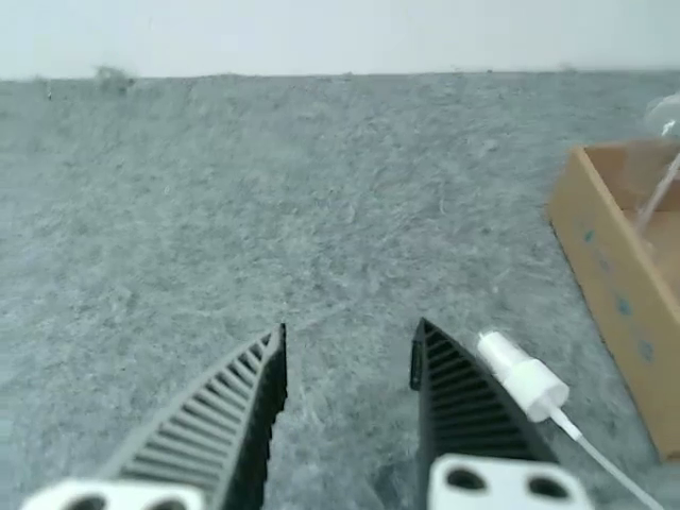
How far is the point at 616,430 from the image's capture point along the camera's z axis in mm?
227

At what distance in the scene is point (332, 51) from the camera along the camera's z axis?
17.35 inches

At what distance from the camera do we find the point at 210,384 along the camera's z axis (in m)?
0.099

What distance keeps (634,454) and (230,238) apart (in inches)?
9.52

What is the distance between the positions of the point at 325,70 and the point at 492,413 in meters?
0.419

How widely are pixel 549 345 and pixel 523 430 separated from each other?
0.636 feet

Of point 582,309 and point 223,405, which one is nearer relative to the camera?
point 223,405

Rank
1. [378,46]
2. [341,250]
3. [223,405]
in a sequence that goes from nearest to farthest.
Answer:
[223,405]
[341,250]
[378,46]

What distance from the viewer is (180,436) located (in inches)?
3.36

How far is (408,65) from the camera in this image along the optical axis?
1.496 feet

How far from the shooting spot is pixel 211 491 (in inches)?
2.92

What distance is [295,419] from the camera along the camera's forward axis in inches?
9.17

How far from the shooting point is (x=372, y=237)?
0.305 metres

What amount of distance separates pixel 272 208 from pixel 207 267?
2.38 inches

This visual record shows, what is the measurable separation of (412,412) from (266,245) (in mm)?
133

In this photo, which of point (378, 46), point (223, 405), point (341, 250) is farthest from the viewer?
point (378, 46)

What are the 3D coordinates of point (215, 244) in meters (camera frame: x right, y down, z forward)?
(-0.074, -0.006, 0.301)

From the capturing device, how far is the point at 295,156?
354 mm

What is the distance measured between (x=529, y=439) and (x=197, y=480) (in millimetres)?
55

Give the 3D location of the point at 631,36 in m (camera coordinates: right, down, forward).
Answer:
(0.278, -0.203, 0.450)

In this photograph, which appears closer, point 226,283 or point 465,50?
point 226,283

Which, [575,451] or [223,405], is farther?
[575,451]

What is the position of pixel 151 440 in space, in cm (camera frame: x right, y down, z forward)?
(-3.2, 3.2, 8.5)
